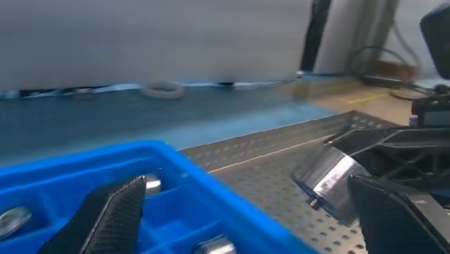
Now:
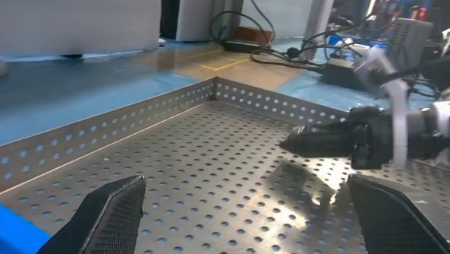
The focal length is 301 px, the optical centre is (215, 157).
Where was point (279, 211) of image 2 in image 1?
hidden
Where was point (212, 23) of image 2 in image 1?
[353, 58]
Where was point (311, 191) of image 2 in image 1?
hidden
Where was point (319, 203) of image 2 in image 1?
hidden
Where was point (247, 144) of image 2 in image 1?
hidden
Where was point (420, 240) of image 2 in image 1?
on the gripper
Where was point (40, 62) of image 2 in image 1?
[203, 87]
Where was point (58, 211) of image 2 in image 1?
hidden
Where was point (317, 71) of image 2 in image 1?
out of view
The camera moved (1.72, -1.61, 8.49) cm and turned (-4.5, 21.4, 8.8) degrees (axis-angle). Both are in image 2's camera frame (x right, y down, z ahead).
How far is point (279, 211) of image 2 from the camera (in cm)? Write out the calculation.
Same point in image 1: hidden, so can't triangulate
Estimated depth ≈ 26.7 cm
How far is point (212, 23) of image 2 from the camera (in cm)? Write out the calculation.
Same point in image 1: (353, 58)
Lens distortion: small
Without the rotation = (353, 58) rotated by (4.5, -21.4, -8.8) degrees = (217, 30)
Parallax in y = 30 − 23 = 7 px, too small to triangulate
Estimated depth ≈ 100.4 cm
